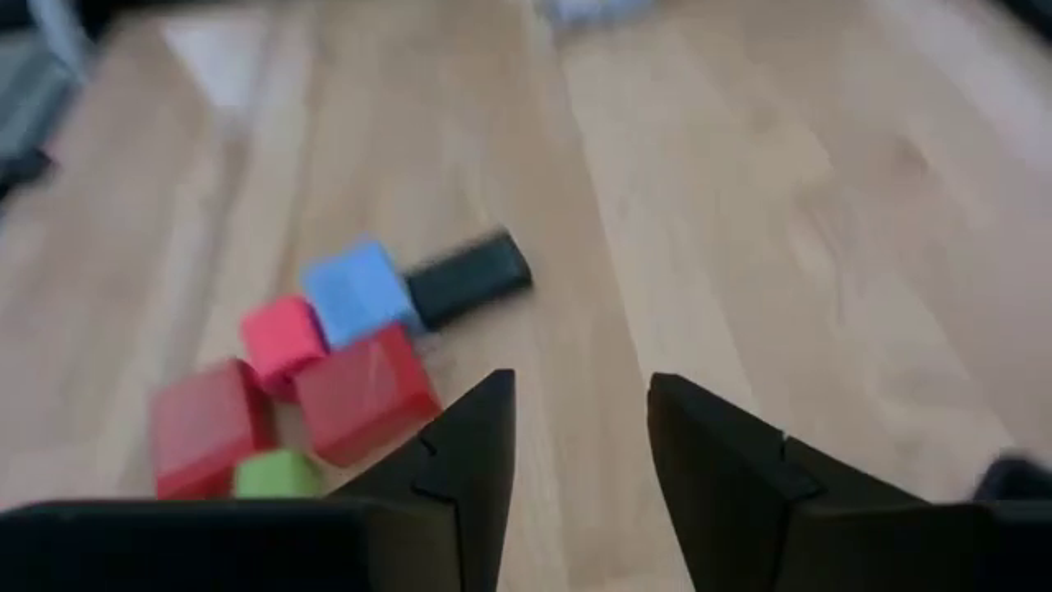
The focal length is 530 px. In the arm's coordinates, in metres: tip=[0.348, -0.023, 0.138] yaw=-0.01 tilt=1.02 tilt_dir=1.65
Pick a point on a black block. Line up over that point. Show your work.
Black block: at (469, 275)
Where the gripper would land: (604, 546)
Offset right in the image ≈ -0.058 m
Offset up in the image ≈ 0.128 m
Image right, in the arm's axes = (cos(yaw), sin(yaw)) = (cos(-0.01), sin(-0.01)) = (1.000, -0.010)
Image up, in the arm's axes = (-sin(yaw), cos(yaw)) = (0.010, 1.000)
Move = offset right · image right + offset up · image up = -0.058 · (1.000, -0.010) + 0.128 · (0.010, 1.000) = (-0.057, 0.129) m
New position = tip + move = (0.348, -0.023) + (-0.057, 0.129) = (0.291, 0.106) m
Length of the move = √((-0.057)² + 0.129²) = 0.141 m
Lined up to begin with (within 0.02 m)? 0.141 ≥ 0.02, so no
